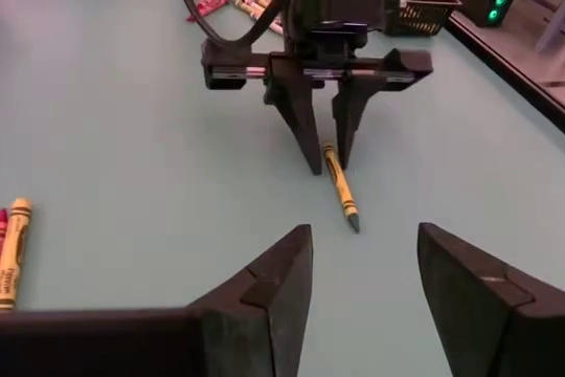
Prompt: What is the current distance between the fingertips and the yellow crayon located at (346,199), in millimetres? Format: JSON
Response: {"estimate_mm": 141}

